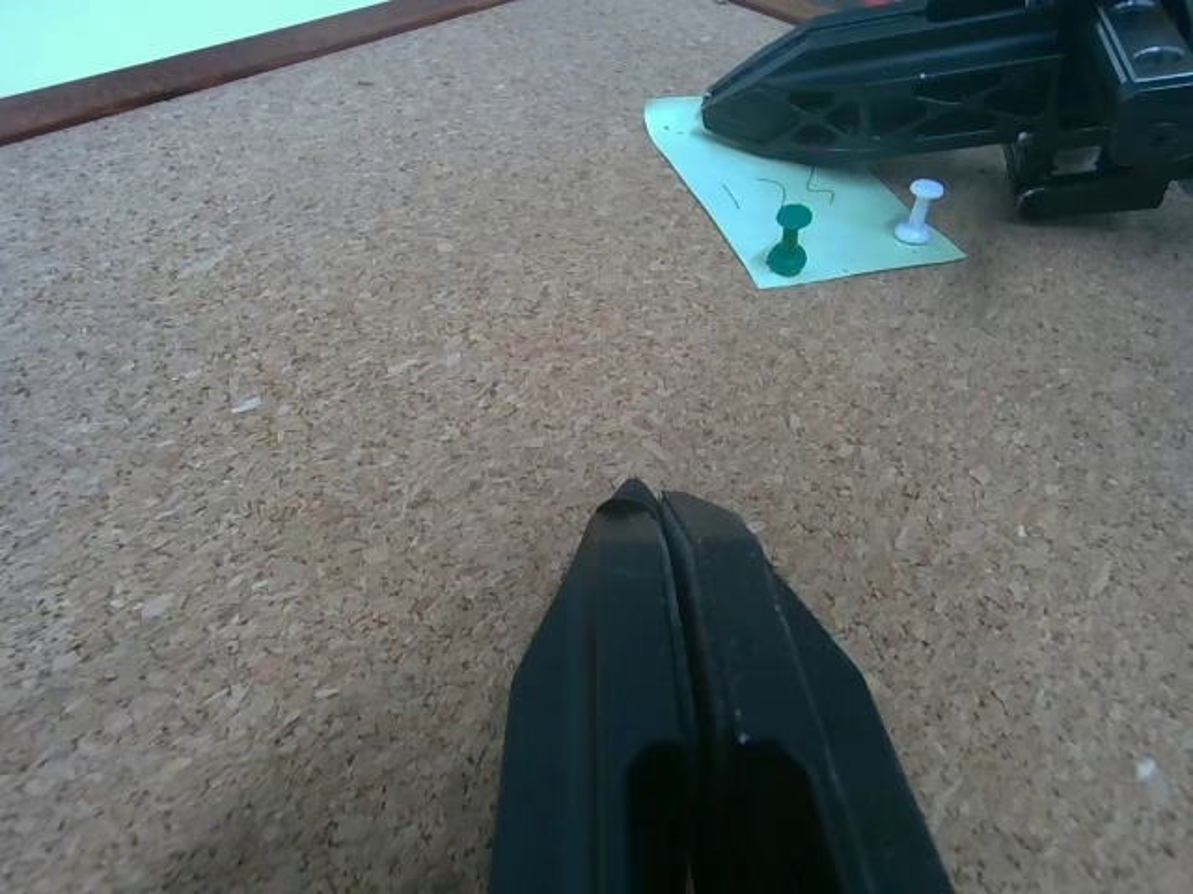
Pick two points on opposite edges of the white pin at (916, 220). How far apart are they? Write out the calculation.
Actual size ~ 1.4 cm
Edges: (909, 242), (929, 180)
Size in the image = sqrt((929 - 909)**2 + (242 - 180)**2) = 65 px
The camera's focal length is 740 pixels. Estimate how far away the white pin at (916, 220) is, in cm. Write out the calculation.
Distance = focal length * actual size / size in the image = 740 * 1.4 / 65 = 15.9 cm
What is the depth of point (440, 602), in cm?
9.7
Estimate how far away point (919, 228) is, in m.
0.162
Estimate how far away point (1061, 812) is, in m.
0.085
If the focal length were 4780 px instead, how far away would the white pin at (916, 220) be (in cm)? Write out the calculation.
Distance = focal length * actual size / size in the image = 4780 * 1.4 / 65 = 103.0 cm
